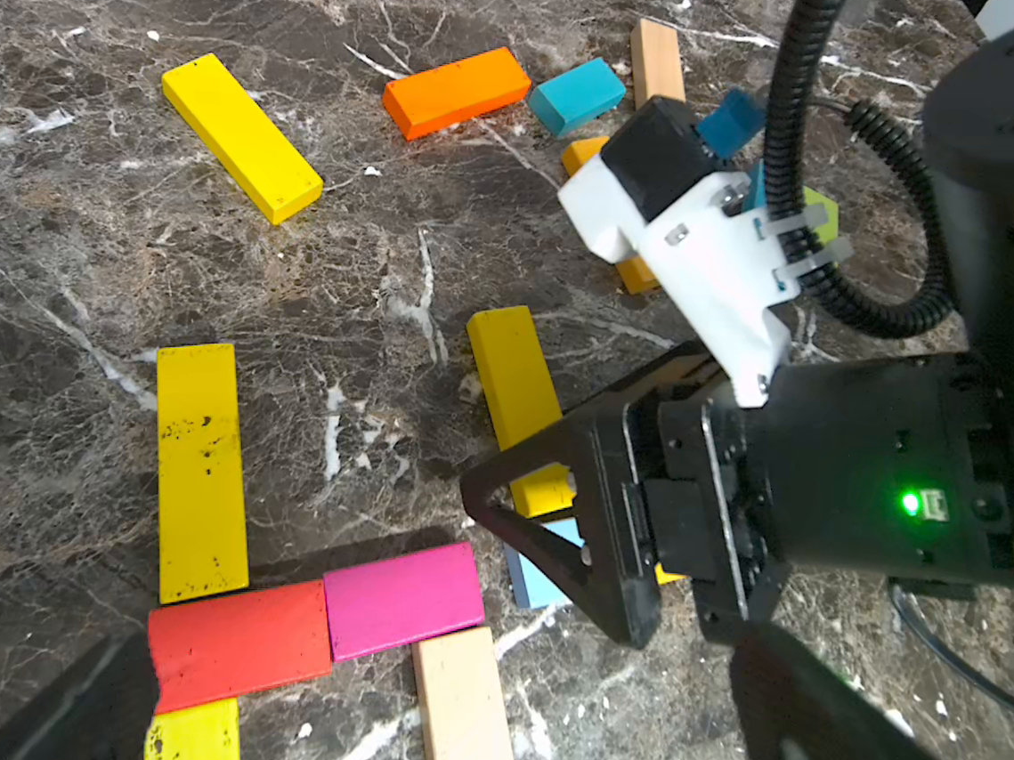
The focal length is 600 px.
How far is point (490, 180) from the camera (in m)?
0.344
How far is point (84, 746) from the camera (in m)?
0.078
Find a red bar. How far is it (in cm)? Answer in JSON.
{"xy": [239, 646], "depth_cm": 20.7}
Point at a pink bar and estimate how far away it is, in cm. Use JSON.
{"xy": [401, 600], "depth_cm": 22.7}
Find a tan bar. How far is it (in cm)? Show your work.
Pixel: (471, 748)
Endpoints: (426, 756), (511, 743)
Span in pixels = sqrt((511 - 426)^2 + (756 - 743)^2) = 86 px
True span: about 3.1 cm
Depth = focal length * true span / span in pixels = 600 * 3.1 / 86 = 21.6 cm
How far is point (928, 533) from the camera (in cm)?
14.7
